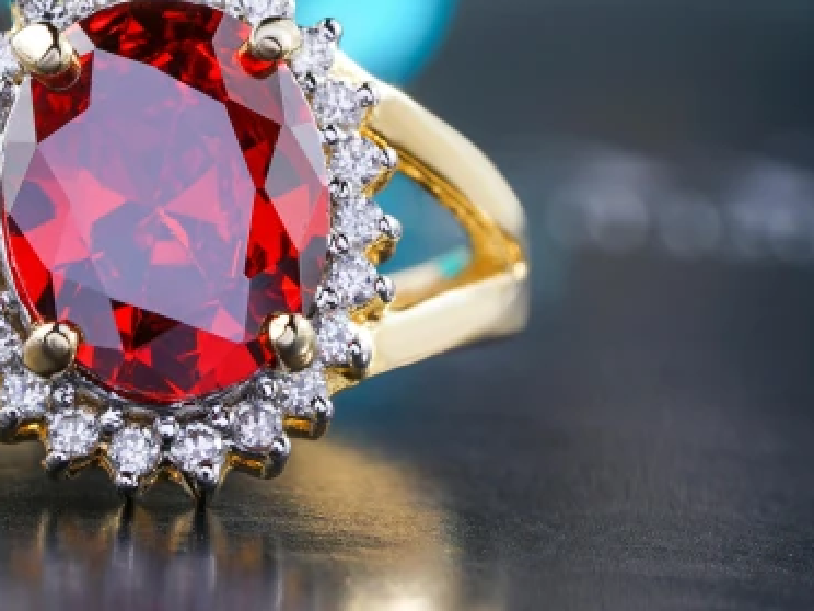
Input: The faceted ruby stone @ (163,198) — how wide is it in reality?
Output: 8mm
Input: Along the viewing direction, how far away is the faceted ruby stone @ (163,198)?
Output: 71mm
